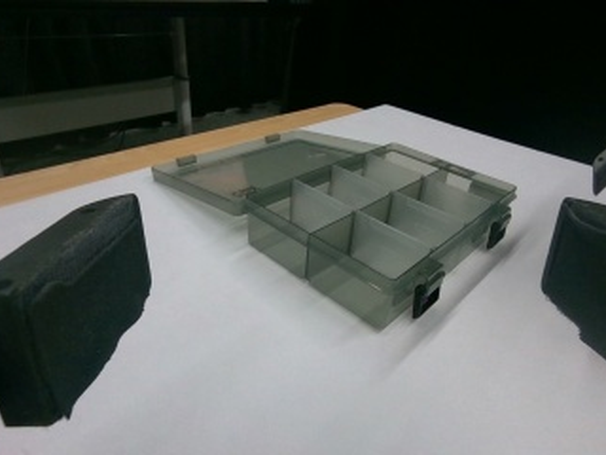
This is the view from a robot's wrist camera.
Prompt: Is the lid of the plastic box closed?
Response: No, the lid is open.

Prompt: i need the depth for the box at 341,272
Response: 254 millimetres.

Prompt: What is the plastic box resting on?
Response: It is resting on a white surface on top of a table.

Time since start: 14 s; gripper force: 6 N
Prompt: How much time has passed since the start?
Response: 14 s

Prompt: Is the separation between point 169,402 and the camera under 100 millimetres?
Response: No.

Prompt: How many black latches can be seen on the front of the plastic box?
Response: Two latches.

